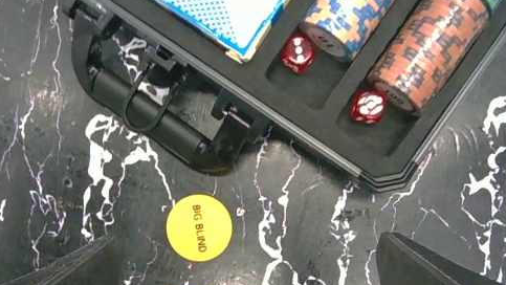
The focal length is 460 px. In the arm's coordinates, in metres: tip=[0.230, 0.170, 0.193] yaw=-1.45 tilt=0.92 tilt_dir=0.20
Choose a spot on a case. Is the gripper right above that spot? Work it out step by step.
Case: at (266, 95)
Spot straight below the gripper: (277, 220)
Offset right in the image ~ -0.003 m
Offset up in the image ~ 0.078 m
Image right, in the arm's axes = (cos(yaw), sin(yaw)) = (cos(-1.45), sin(-1.45)) = (0.121, -0.993)
Image up, in the arm's axes = (-sin(yaw), cos(yaw)) = (0.993, 0.121)
Move = offset right * image right + offset up * image up = -0.003 * (0.121, -0.993) + 0.078 * (0.993, 0.121) = (0.077, 0.012) m
Target = tip + move = (0.230, 0.170) + (0.077, 0.012) = (0.307, 0.182) m
Distance to move = sqrt(0.077**2 + 0.012**2) = 0.078 m
Lined up (within 0.02 m)? 0.078 >= 0.02, so no
